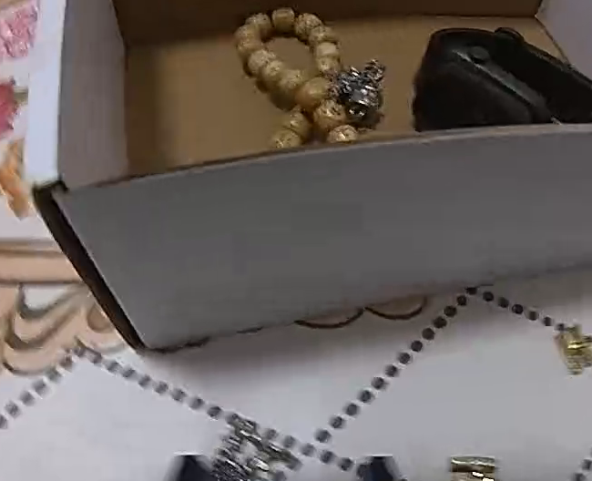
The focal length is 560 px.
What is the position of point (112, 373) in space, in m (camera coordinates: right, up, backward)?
(-0.047, -0.033, -0.133)

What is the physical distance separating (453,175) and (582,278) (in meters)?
0.087

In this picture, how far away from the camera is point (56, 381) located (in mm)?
131

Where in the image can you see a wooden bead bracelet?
(304, 72)

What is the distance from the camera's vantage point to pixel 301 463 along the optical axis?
12.5cm

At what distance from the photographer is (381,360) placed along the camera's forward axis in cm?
13.9

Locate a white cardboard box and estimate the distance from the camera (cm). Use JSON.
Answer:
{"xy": [368, 218], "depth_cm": 10.3}

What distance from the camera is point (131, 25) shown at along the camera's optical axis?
0.593ft

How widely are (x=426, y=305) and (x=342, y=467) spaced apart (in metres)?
0.049

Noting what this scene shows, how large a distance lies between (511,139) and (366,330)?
0.070m

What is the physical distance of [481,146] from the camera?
8.8cm

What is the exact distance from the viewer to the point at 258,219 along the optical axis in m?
0.095

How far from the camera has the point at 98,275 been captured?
10.0cm

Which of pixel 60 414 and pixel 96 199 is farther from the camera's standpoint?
pixel 60 414

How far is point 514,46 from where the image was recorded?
17.3 centimetres

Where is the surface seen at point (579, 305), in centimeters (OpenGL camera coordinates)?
(8.4, -1.7, -15.0)

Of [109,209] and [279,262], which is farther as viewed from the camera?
[279,262]

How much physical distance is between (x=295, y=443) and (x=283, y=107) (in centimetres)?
10.3
